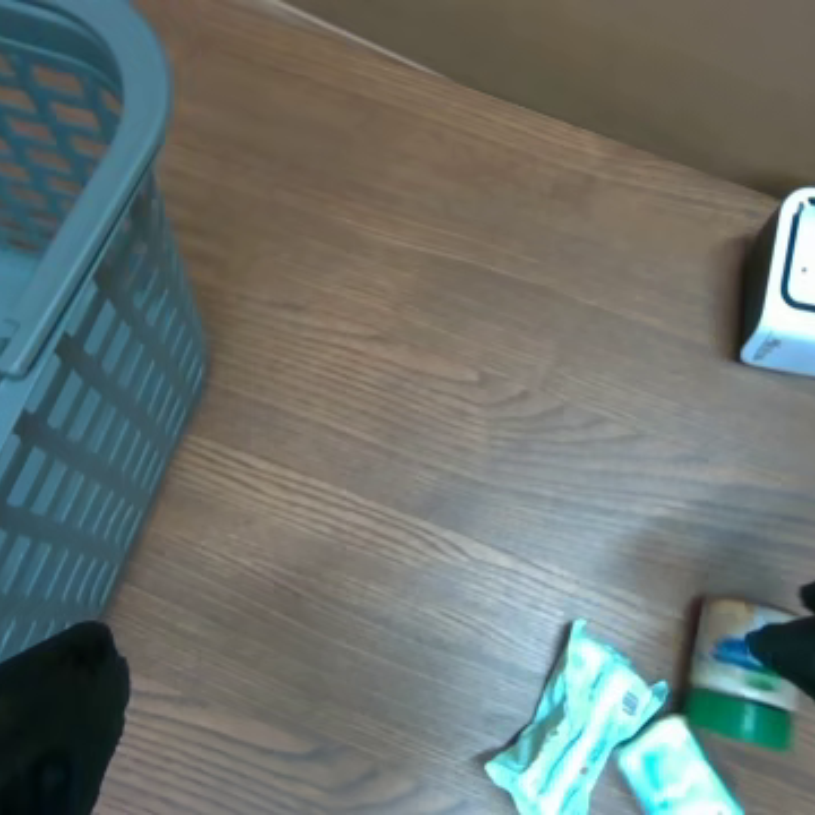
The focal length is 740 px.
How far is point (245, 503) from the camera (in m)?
0.52
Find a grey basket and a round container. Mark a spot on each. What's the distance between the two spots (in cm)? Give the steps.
Grey basket: at (26, 225), depth ≈ 50.1 cm
Round container: at (745, 698), depth ≈ 46.6 cm
Offset in the image plane ≈ 57.3 cm
Depth offset = 50.1 - 46.6 = 3.5 cm
Total distance = sqrt(offset in the image plane^2 + depth offset^2) = sqrt(57.3^2 + 3.5^2) = 57.4 cm
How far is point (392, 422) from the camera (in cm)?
55.1
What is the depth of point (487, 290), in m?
0.59
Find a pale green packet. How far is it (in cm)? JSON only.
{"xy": [598, 705], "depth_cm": 47.6}
